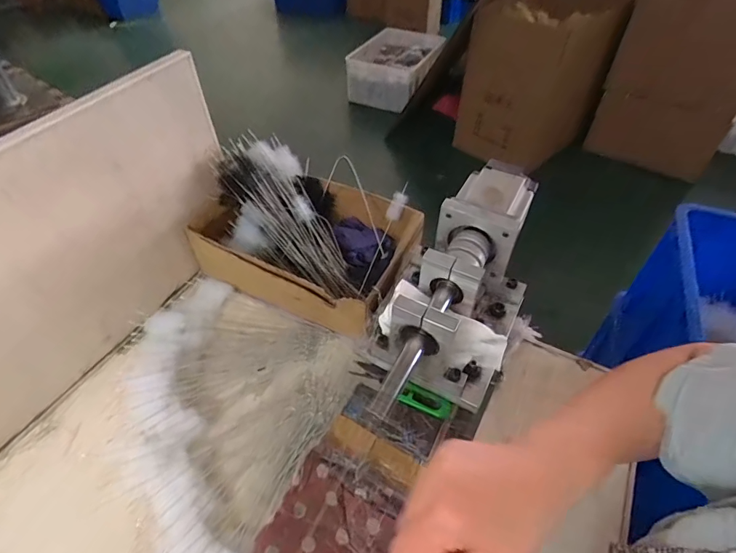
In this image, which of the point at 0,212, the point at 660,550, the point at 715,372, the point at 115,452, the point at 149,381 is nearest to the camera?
the point at 660,550

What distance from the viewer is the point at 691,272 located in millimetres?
726

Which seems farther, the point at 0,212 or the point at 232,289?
the point at 232,289

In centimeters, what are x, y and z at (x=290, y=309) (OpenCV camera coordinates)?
(-10.7, 4.6, 58.3)

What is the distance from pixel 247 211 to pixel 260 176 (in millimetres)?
53

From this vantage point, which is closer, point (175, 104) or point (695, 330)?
point (175, 104)

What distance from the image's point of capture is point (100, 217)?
0.48 meters

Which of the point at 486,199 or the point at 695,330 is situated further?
the point at 695,330

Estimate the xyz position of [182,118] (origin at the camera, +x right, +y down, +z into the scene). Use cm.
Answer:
(-23.2, -19.8, 52.9)

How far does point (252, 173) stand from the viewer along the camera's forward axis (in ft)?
1.96

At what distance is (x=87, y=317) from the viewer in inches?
19.64

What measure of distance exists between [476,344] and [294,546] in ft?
0.82

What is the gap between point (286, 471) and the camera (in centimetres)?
45.2

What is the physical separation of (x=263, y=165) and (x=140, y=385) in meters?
0.33

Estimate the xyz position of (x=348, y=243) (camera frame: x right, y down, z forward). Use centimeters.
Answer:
(-2.9, -4.9, 62.1)

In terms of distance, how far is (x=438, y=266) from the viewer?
1.377 ft

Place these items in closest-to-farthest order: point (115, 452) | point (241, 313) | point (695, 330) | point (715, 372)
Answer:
point (715, 372) < point (115, 452) < point (241, 313) < point (695, 330)

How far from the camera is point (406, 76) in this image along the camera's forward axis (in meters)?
2.67

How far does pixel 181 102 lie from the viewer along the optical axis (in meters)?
0.52

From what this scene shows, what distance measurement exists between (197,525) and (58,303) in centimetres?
28.1

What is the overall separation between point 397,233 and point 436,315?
0.28 m

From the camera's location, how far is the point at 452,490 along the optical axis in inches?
10.01

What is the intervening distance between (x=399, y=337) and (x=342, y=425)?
11.5 centimetres
